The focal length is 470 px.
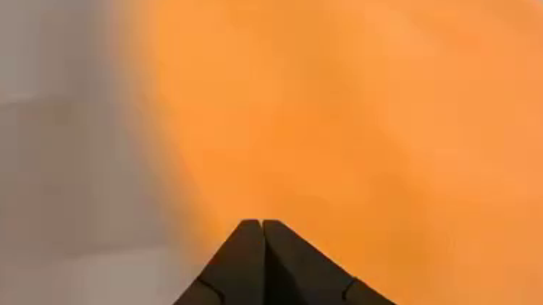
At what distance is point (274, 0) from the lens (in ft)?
0.814

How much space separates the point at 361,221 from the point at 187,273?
7.5 cm

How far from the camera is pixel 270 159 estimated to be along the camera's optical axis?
0.685 ft

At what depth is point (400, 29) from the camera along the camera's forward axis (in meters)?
0.247

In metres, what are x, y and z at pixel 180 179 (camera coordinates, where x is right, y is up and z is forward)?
(-0.040, -0.012, 0.201)

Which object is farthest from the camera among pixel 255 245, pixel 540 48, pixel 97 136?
pixel 540 48

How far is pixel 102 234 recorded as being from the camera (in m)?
0.187

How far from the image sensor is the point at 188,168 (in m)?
0.203

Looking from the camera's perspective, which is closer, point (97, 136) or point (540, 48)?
point (97, 136)

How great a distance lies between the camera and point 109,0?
0.786 ft

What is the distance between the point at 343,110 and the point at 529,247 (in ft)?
0.311

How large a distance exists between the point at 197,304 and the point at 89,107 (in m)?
0.169

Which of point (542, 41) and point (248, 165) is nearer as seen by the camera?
point (248, 165)

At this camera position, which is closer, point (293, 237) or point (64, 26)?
point (293, 237)

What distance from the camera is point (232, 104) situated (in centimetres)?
21.9

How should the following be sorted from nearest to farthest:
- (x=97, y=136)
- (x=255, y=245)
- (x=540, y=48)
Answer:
(x=255, y=245) → (x=97, y=136) → (x=540, y=48)

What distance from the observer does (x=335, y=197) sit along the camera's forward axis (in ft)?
0.670

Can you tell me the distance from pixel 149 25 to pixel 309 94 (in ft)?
0.288

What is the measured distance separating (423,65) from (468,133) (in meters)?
0.040

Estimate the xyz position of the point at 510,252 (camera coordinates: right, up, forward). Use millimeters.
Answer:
(97, -41, 201)

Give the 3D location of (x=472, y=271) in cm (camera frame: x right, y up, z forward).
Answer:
(8.0, -4.8, 19.6)

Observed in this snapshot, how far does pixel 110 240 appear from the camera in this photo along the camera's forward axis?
18.7cm

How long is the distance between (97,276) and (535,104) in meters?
0.212
